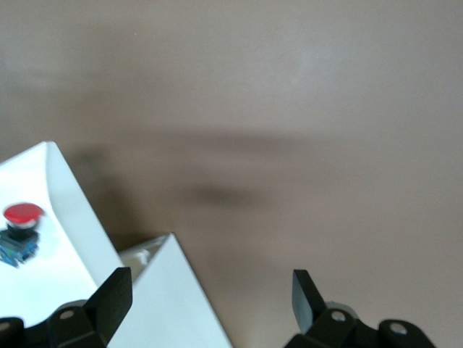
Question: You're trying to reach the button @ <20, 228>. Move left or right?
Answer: Left

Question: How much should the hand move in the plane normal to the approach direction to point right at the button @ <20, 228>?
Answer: 261 millimetres to the left, 31 millimetres down

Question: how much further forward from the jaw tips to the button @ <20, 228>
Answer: Roughly 192 millimetres

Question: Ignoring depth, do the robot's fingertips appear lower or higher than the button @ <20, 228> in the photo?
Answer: Lower

